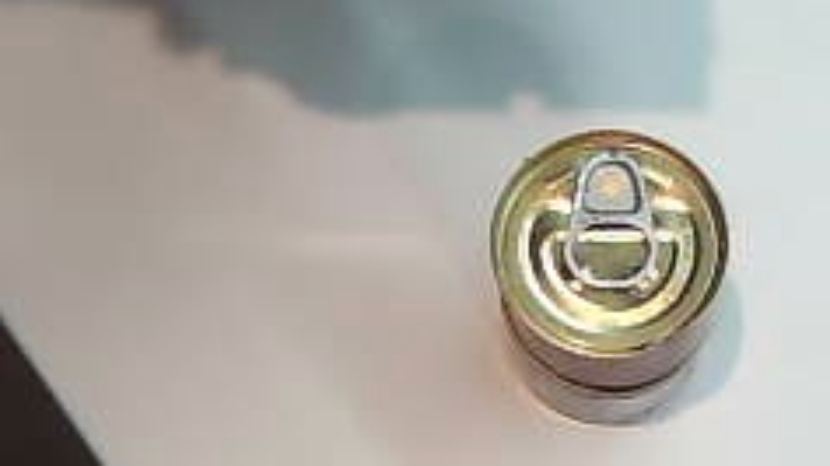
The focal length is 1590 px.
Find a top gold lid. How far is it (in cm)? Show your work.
Pixel: (611, 236)
Opposite edges: (498, 294), (729, 236)
Size in pixels = sqrt((729 - 498)**2 + (294 - 236)**2) = 238 px
Physical size ~ 5.4 cm
Depth = focal length * physical size / size in pixels = 1590 * 5.4 / 238 = 36.1 cm
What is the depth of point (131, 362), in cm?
42.2
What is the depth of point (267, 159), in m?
0.438
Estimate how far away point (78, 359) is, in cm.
42.2
